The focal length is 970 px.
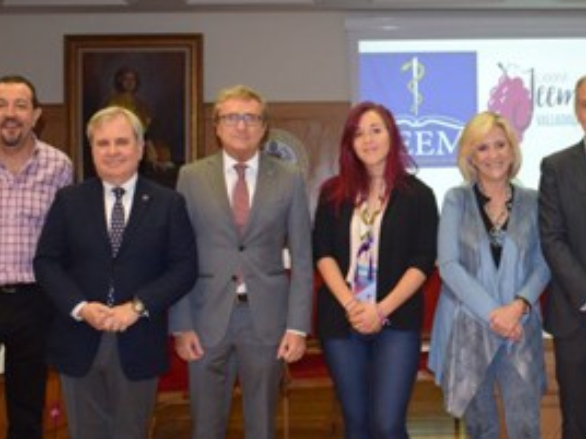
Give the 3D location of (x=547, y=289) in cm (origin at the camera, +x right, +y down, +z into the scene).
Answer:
(91, 25, 339)

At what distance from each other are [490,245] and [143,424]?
132cm

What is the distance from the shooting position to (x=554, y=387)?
3.68 m

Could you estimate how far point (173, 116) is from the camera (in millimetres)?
9018

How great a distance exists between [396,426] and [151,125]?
6.16 m

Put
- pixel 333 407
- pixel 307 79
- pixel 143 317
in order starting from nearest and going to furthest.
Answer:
pixel 143 317 → pixel 333 407 → pixel 307 79

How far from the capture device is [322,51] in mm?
8884

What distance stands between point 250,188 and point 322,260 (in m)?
0.35

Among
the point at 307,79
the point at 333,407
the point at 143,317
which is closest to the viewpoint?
the point at 143,317

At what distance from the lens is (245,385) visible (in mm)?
3421

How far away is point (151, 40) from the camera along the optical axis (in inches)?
353

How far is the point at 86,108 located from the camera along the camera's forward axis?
29.9 ft

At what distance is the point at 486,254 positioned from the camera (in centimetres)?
331

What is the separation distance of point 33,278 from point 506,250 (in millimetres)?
1632

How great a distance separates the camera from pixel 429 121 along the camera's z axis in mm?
8522

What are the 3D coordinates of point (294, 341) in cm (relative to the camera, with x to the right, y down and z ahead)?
(1, 42, 336)

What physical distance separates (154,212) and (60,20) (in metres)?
6.33

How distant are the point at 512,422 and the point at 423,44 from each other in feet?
18.7

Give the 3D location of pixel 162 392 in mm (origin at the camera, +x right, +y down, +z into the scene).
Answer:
(-641, 867, 5035)

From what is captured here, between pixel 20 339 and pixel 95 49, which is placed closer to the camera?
pixel 20 339

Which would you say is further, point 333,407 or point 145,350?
point 333,407

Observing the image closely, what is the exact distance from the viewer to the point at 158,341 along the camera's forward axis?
10.9 feet

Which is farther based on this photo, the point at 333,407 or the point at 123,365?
the point at 333,407
